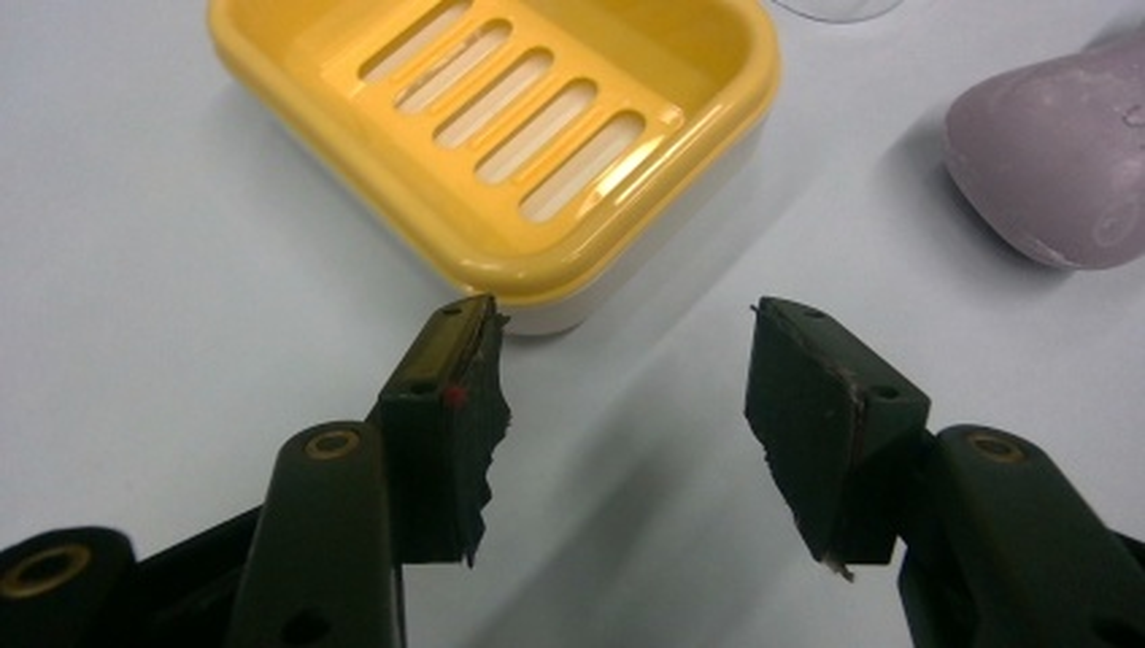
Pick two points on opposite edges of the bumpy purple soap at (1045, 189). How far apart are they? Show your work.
Real span: about 4.3 cm
Edge pixels: (1045, 63), (1045, 263)
Span in the image = 263 - 63 = 200 px
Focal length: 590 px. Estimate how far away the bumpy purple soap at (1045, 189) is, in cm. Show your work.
Depth = focal length * real span / span in the image = 590 * 4.3 / 200 = 12.7 cm
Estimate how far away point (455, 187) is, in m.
0.154
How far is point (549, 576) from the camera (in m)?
0.129
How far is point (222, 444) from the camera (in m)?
0.147
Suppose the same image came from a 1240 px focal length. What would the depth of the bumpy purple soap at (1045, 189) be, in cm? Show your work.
Depth = focal length * real span / span in the image = 1240 * 4.3 / 200 = 26.7 cm
